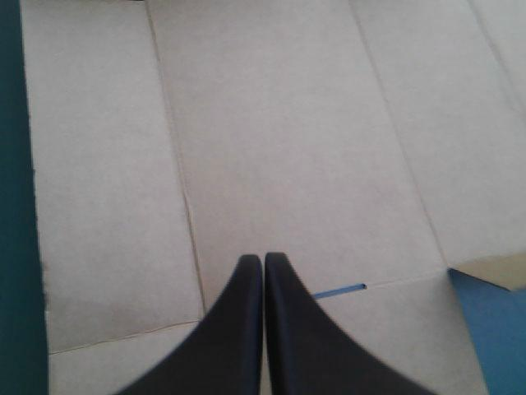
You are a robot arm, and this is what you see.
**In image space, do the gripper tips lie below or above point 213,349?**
above

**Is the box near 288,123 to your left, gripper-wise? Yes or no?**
no

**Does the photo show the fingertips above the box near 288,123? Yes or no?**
no

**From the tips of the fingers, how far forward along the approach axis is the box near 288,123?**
21.5 centimetres

